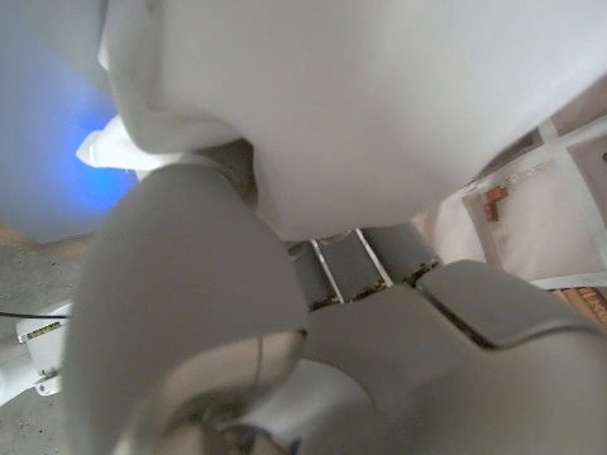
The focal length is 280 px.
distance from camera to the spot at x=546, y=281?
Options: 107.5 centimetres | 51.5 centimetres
51.5 centimetres
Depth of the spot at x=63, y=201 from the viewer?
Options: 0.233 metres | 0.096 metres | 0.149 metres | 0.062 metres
0.233 metres
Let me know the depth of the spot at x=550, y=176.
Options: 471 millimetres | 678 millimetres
471 millimetres
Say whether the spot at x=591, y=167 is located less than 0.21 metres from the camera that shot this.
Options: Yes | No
No
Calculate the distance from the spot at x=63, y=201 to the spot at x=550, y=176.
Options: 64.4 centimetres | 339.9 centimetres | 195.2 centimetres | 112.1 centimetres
64.4 centimetres
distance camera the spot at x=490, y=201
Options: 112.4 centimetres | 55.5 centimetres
55.5 centimetres
